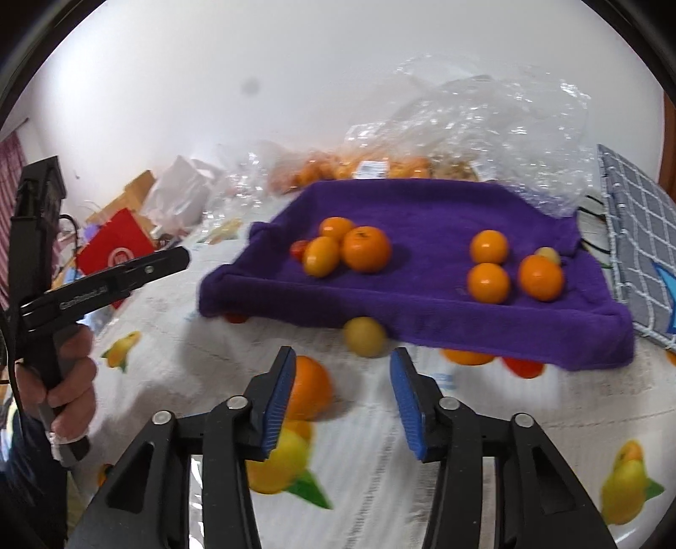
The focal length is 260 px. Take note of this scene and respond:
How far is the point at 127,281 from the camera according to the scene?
11.9 centimetres

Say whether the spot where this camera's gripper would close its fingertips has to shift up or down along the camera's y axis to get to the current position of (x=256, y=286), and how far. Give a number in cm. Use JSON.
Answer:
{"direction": "up", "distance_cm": 3.7}

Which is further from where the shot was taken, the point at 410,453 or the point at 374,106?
the point at 374,106

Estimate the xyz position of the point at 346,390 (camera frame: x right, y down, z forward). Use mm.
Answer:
(3, 68, 162)

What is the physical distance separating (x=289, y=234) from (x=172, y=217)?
0.466m

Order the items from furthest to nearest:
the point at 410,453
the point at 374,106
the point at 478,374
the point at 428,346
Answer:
the point at 374,106, the point at 428,346, the point at 478,374, the point at 410,453

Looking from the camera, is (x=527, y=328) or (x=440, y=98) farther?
(x=440, y=98)

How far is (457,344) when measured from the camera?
161 mm

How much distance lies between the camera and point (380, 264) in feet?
0.730

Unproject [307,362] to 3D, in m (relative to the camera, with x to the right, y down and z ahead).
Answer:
(-0.020, 0.044, 0.148)

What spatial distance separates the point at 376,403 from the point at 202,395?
135mm

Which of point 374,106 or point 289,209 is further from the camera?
point 374,106

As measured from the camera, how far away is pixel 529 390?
0.417 feet

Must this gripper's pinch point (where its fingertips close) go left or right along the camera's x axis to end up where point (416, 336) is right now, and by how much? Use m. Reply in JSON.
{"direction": "right", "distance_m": 0.050}

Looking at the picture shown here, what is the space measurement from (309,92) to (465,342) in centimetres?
51.0

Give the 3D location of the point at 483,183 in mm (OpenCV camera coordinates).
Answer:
(172, -125, 266)

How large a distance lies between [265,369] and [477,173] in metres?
0.344

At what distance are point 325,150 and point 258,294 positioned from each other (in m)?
0.407

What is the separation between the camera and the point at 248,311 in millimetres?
227

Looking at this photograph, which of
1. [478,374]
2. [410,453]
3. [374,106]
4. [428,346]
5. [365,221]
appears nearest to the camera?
[410,453]

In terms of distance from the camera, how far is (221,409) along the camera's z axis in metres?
0.068

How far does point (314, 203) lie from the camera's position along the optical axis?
1.110 ft

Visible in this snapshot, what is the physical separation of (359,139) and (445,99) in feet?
0.552

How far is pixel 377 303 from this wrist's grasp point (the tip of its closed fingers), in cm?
5.0

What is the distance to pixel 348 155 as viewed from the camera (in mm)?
420

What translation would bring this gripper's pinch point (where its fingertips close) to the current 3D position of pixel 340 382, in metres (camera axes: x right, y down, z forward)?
(-0.002, 0.028, 0.038)

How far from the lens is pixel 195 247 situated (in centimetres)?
37.2
